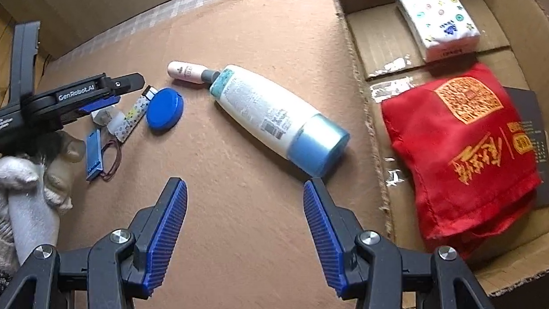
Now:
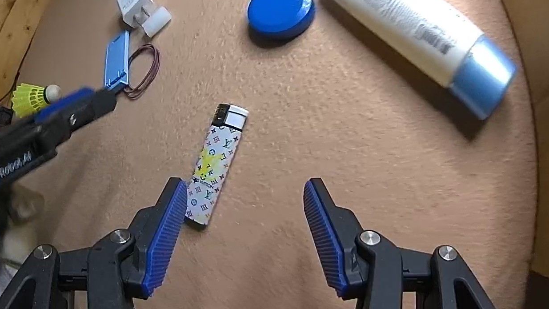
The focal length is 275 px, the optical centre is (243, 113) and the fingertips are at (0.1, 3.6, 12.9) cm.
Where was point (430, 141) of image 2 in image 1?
[285, 197]
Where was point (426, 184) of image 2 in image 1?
[285, 228]
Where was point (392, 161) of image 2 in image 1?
[260, 213]
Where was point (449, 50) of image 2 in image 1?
[282, 136]
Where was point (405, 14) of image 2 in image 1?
[255, 113]
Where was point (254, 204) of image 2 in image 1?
[185, 249]
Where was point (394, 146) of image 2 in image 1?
[261, 204]
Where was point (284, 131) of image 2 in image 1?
[196, 200]
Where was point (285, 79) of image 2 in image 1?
[194, 165]
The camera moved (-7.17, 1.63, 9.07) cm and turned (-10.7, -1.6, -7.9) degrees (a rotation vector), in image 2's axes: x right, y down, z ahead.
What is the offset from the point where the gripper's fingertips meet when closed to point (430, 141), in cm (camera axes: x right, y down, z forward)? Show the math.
In image 1: (285, 197)
Lens distortion: too large to triangulate
Depth by eye: about 12.7 cm
Right of the camera: about 10.5 cm
Down from the camera: about 1.6 cm
Offset = (right, down, depth) - fingertips = (10.5, 1.6, 12.7) - (0.1, 3.6, 12.9) = (10.4, -2.0, -0.2) cm
Is that point where the fingertips would close? no
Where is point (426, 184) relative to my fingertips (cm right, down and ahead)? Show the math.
In image 1: (285, 228)
Lens distortion: too large to triangulate
Depth by eye: about 12.1 cm
Right of the camera: about 9.9 cm
Down from the camera: about 3.9 cm
Offset = (right, down, depth) - fingertips = (9.9, 3.9, 12.1) - (0.1, 3.6, 12.9) = (9.8, 0.3, -0.8) cm
Is that point where the fingertips would close? no
